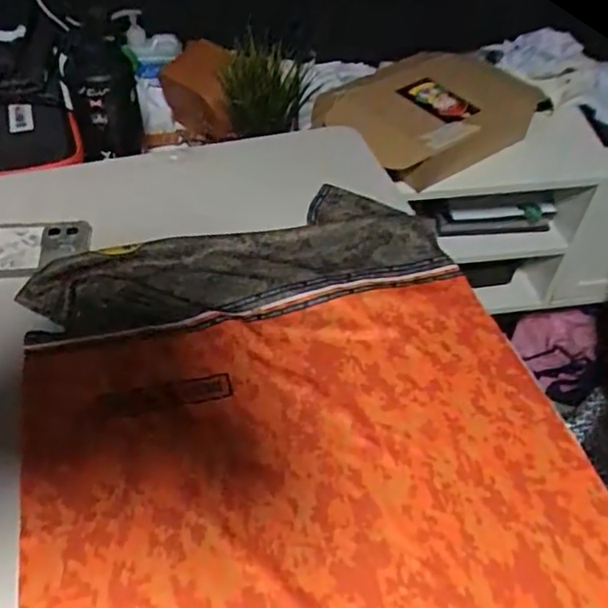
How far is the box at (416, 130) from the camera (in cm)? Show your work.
Edge pixels: (311, 125), (550, 102)
True size ≈ 41.7 cm
Apparent size = √((550 − 311)² + (125 − 102)²) = 240 px
Focal length ≈ 620 px
Depth = focal length × true size ÷ apparent size = 620 × 41.7 ÷ 240 = 107.7 cm
